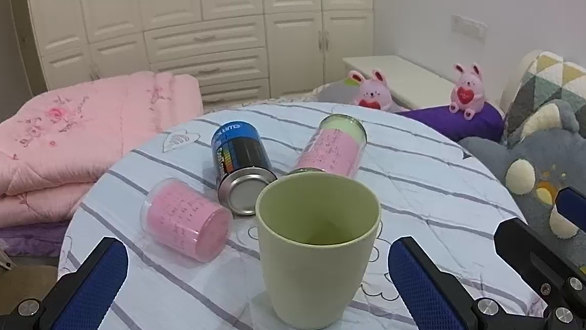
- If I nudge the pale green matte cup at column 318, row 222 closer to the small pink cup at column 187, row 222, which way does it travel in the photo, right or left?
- Left
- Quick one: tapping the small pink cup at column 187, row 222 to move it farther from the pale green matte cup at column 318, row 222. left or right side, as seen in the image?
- Right
